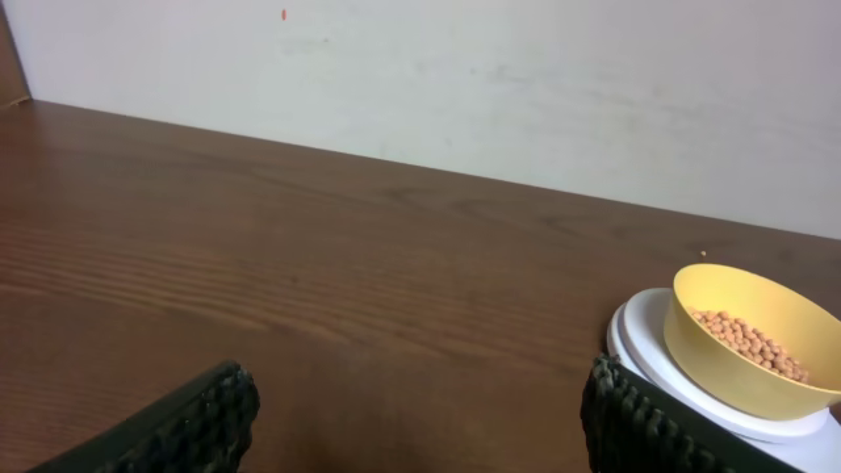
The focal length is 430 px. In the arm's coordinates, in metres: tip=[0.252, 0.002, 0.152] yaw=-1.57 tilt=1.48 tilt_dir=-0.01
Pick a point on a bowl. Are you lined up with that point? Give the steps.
Bowl: at (749, 344)
Where the gripper would land if it went straight down: below the image
Offset right in the image: about 0.266 m
Offset up in the image: about 0.166 m
Image right, in the arm's axes = (cos(yaw), sin(yaw)) = (cos(-1.57), sin(-1.57)) = (0.001, -1.000)
Image up, in the arm's axes = (-sin(yaw), cos(yaw)) = (1.000, 0.001)
Move = offset right * image right + offset up * image up = 0.266 * (0.001, -1.000) + 0.166 * (1.000, 0.001) = (0.166, -0.266) m
Target = tip + move = (0.252, 0.002) + (0.166, -0.266) = (0.418, -0.264) m
Length of the move = sqrt(0.166^2 + (-0.266)^2) = 0.314 m
Lined up (within 0.02 m)? 0.314 >= 0.02, so no
